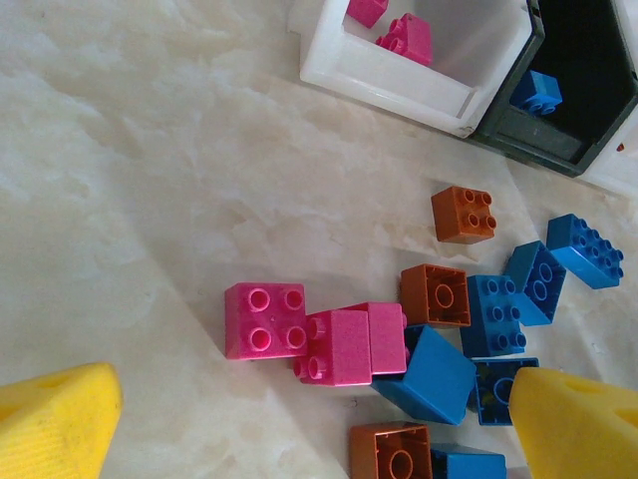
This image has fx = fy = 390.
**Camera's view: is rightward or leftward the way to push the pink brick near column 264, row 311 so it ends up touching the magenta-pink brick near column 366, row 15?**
rightward

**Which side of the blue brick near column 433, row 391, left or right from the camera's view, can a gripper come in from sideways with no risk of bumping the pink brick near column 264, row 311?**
right

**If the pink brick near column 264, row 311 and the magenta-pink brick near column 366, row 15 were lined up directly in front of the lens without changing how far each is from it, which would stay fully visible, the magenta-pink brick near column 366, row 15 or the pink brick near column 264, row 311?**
the pink brick

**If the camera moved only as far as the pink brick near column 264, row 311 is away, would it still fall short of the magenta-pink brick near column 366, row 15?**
yes

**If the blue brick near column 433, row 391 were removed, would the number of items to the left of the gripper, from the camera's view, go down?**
no

